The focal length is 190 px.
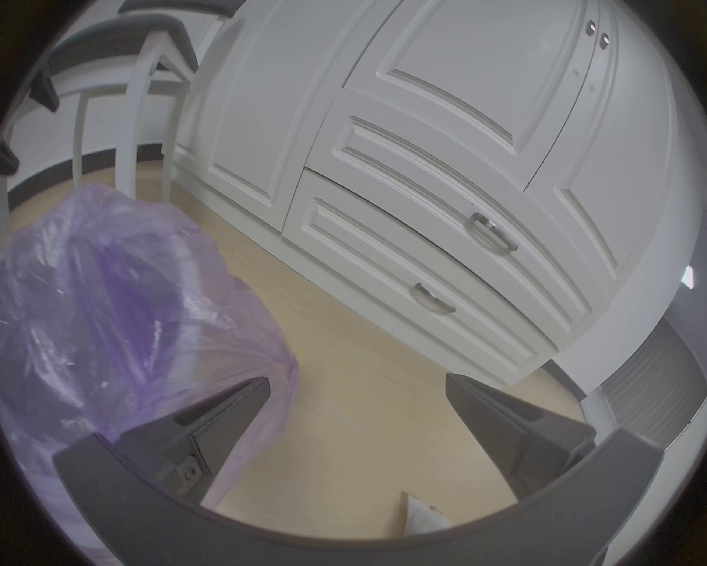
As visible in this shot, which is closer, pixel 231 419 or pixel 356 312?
pixel 231 419

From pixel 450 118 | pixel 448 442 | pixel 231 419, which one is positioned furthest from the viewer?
pixel 448 442

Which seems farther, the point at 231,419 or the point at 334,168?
the point at 334,168

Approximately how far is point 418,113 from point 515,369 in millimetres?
657

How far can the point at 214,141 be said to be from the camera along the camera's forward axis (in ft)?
1.339

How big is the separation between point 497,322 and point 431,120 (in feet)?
1.466

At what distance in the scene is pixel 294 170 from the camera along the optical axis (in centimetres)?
38.3

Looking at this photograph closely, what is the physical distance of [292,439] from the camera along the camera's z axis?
230 mm

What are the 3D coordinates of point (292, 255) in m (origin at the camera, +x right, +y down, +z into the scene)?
(-0.163, -0.075, 0.496)

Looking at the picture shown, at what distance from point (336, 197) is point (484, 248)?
316 mm

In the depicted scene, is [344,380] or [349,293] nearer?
[344,380]

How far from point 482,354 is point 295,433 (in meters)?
0.468

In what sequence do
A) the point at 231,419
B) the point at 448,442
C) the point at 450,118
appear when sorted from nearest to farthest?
the point at 231,419, the point at 450,118, the point at 448,442

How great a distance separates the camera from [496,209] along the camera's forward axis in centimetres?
28.6

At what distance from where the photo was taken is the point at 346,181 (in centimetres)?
35.9

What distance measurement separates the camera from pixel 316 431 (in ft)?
0.835

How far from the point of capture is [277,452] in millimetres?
206

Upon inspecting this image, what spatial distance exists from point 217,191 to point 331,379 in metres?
0.631

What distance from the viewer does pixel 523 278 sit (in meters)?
0.313

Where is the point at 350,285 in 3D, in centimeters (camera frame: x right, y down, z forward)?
(-0.7, 0.5, 47.6)

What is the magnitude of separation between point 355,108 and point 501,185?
1.005 feet

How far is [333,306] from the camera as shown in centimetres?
49.4

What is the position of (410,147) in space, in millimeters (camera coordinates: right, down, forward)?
(103, -246, 293)
